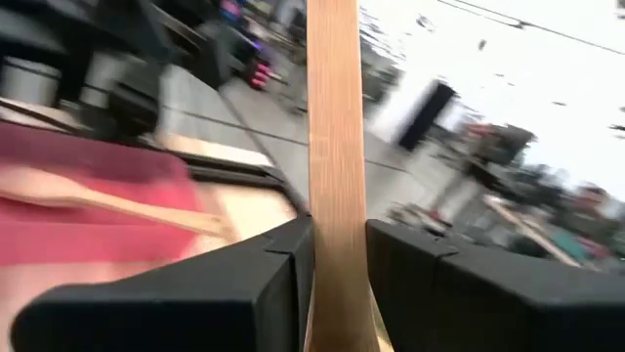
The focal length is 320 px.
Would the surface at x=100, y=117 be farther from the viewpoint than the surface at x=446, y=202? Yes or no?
no
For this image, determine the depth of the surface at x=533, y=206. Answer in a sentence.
The range from the camera to the surface at x=533, y=206 is 3.29 metres.
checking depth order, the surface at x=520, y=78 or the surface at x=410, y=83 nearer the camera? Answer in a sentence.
Of the surface at x=520, y=78 and the surface at x=410, y=83, nearest the camera position is the surface at x=520, y=78.
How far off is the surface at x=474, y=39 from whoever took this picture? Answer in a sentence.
The camera depth at the surface at x=474, y=39 is 4.30 metres.
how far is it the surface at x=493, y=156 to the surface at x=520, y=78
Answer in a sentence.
The distance of the surface at x=493, y=156 from the surface at x=520, y=78 is about 1.00 metres.
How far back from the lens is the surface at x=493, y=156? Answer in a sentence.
Looking through the camera, the surface at x=493, y=156 is about 3.95 metres away.
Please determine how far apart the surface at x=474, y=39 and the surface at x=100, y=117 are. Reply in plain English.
Straight-line distance, the surface at x=474, y=39 to the surface at x=100, y=117: 4.88 metres.
